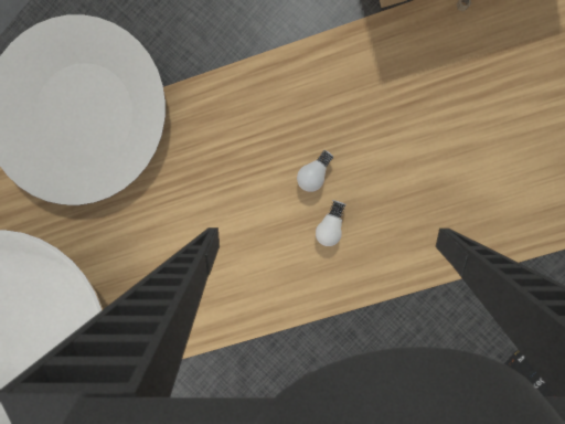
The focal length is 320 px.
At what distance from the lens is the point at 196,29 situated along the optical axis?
0.297 m

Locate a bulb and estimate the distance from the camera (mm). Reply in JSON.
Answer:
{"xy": [315, 172], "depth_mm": 267}

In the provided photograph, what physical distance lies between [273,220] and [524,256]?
0.223 metres

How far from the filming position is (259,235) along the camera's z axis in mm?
293

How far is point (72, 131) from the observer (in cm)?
30.0

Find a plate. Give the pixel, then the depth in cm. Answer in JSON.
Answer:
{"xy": [77, 109], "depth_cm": 30.0}

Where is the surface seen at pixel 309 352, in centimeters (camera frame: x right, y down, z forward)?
(2.5, 12.8, 29.0)

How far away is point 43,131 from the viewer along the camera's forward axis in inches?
11.88

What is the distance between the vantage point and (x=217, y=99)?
29.5 cm

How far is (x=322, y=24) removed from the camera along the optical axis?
289 millimetres

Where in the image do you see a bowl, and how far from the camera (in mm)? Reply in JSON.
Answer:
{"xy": [38, 303], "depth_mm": 302}

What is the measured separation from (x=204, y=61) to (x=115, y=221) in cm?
17.2

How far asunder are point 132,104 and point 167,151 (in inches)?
2.10

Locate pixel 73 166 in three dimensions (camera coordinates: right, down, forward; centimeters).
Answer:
(-19.7, -4.3, 29.9)

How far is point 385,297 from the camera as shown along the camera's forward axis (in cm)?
28.5

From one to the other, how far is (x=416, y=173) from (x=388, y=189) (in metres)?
0.028

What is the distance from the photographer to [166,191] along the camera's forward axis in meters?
0.298
